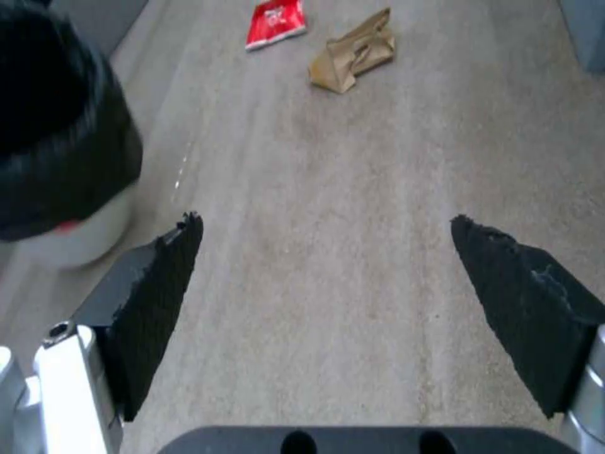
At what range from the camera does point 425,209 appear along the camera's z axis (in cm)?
46.0

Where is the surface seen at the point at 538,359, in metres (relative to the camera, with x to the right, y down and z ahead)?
(0.064, 0.027, 0.083)

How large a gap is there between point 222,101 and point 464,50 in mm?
526

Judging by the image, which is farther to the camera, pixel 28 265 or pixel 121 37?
pixel 121 37

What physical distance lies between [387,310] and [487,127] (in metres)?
0.279

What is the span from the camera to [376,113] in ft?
1.868

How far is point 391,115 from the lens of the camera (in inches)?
21.91

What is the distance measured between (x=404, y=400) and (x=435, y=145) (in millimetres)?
305

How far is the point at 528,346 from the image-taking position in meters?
0.086

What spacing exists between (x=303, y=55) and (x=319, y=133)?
0.207 meters

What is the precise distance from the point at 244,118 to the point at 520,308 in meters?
0.659

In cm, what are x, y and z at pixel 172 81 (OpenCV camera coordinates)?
(-36.5, -30.7, 85.8)

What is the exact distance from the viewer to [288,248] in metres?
0.508

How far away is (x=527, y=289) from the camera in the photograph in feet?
0.278

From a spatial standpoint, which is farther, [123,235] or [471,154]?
[123,235]

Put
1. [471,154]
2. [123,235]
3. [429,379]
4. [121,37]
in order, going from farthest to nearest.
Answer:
[121,37] > [123,235] > [471,154] > [429,379]

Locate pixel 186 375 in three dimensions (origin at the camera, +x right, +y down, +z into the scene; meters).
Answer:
(-0.180, 0.172, 0.471)

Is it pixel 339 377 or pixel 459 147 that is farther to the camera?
pixel 459 147

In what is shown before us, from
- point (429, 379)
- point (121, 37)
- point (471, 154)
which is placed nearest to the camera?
point (429, 379)

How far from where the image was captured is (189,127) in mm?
742

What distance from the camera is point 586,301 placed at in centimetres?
7.5

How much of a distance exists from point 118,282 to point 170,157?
692 mm

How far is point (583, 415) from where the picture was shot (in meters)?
0.073
